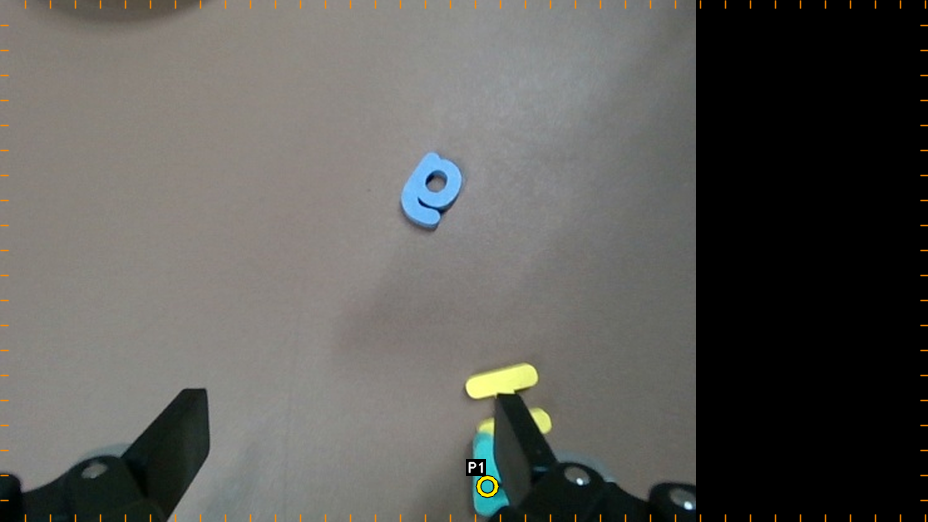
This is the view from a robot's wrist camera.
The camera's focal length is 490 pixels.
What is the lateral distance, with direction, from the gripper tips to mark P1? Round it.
Right 5 centimeters

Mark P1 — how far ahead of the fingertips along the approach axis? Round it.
3 centimeters

